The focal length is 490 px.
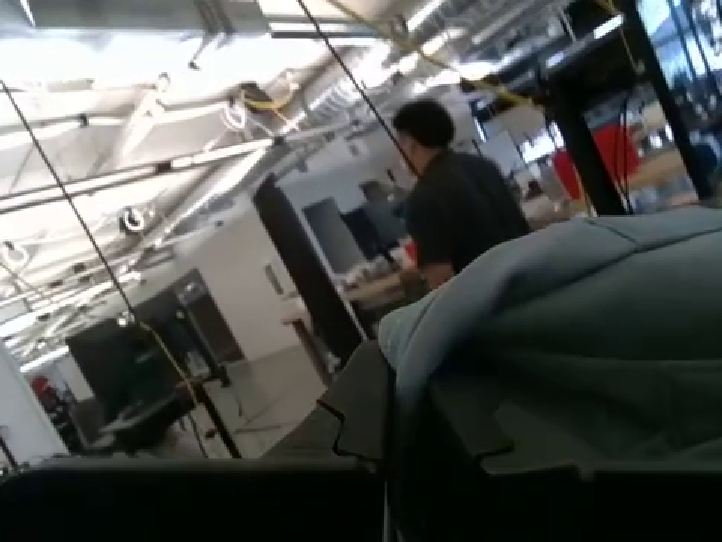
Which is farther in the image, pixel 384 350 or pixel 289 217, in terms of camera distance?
pixel 289 217

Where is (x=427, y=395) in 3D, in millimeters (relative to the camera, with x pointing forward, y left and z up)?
(80, -11, -20)

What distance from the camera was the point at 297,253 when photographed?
169.2 centimetres

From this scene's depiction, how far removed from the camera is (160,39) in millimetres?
2673

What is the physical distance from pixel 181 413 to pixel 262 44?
241.7 centimetres

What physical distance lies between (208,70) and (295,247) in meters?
2.353

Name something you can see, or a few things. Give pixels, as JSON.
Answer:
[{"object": "person", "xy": [452, 196]}]

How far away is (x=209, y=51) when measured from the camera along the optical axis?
310.9cm

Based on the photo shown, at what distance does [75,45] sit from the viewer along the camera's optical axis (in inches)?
95.12

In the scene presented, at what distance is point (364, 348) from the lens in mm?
97

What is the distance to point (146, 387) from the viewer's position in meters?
2.500

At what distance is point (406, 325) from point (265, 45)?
369.7 cm

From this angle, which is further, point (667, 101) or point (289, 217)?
point (289, 217)

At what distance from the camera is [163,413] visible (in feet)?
8.092

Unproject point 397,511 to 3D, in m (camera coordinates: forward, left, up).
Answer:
(0.083, -0.006, -0.041)

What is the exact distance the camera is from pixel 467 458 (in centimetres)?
6.3

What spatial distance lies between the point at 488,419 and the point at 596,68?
945 millimetres

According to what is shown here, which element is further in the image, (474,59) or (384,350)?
(474,59)
